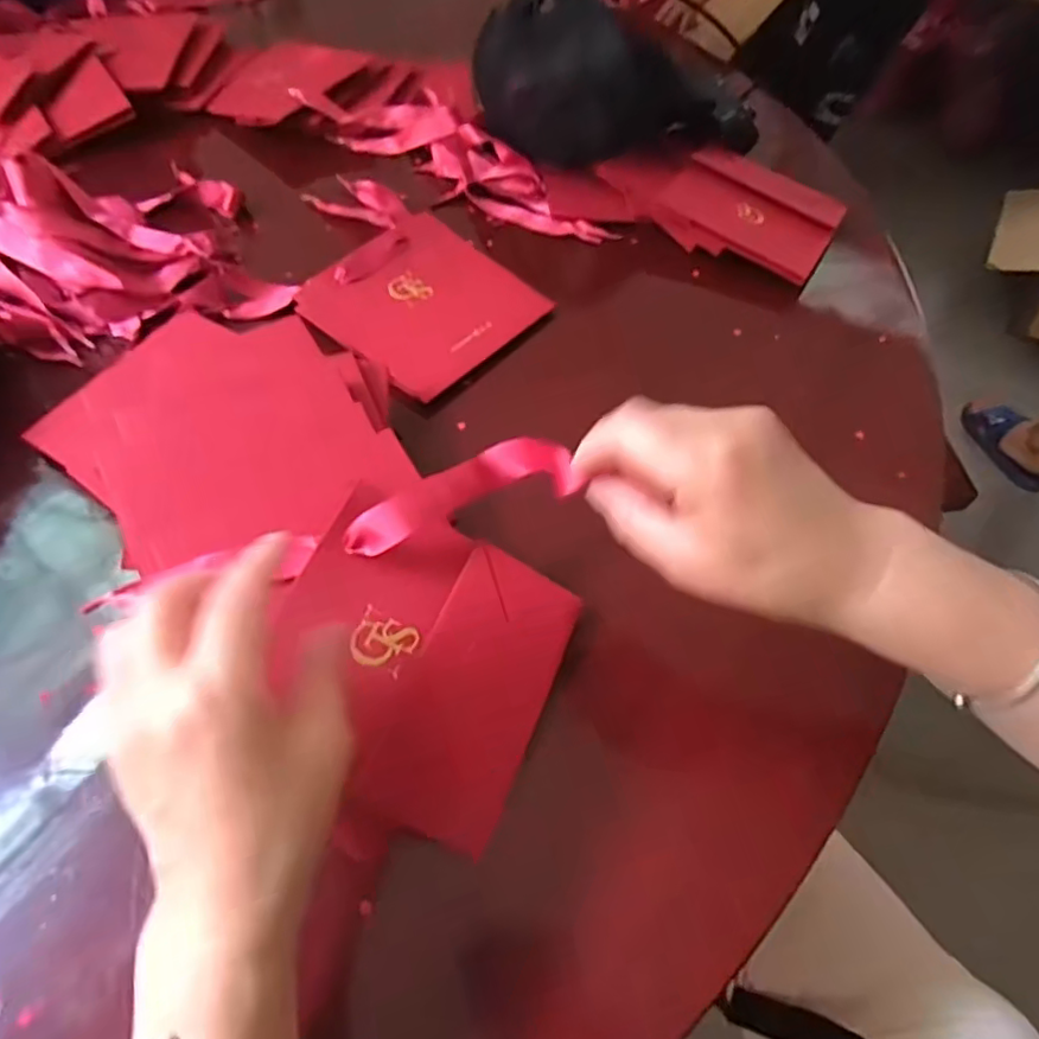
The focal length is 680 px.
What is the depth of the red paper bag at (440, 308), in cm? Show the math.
Edges: (296, 305), (552, 308)
Real size ≈ 19.2 cm
Size in the image = √((552 - 296)² + (308 - 305)²) = 256 px
Distance = focal length × real size / size in the image = 680 × 19.2 / 256 = 51.0 cm
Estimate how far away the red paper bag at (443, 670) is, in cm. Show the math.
Edges: (459, 531), (350, 803)
Real size ≈ 14.2 cm
Size in the image = √((459 - 350)² + (803 - 531)²) = 293 px
Distance = focal length × real size / size in the image = 680 × 14.2 / 293 = 33.0 cm
